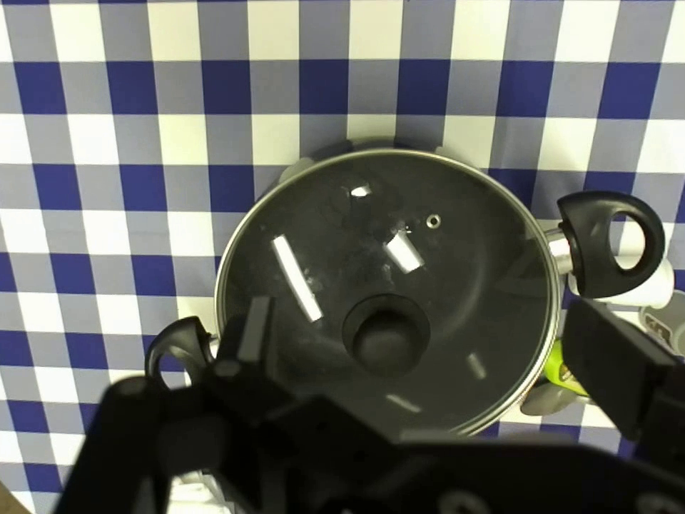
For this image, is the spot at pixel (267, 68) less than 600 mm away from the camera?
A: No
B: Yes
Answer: B: Yes
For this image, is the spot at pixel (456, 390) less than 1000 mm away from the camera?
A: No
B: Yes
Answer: B: Yes
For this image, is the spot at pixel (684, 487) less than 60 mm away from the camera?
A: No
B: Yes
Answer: A: No
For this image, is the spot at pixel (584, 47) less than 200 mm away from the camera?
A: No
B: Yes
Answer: A: No
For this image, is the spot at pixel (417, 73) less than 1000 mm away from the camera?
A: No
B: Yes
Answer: B: Yes
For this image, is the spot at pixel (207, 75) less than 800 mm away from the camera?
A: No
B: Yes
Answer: B: Yes
